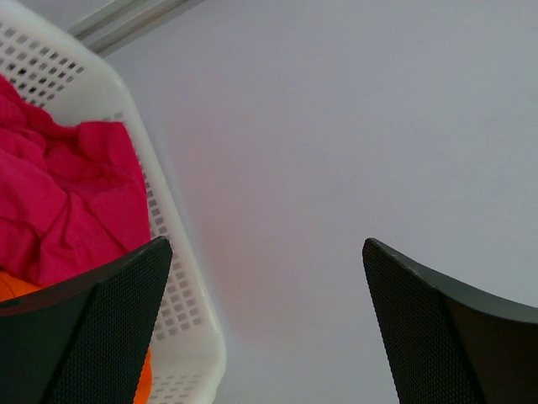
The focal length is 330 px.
To line up with the orange t-shirt at (12, 286), should the gripper sidestep left or right?
left

On screen, relative to the white plastic lattice basket at (60, 77), is the orange t-shirt at (12, 286) up or down?
down

In which horizontal direction in the image should the gripper be moved to increase its clearance from the white plastic lattice basket at (60, 77)?
right

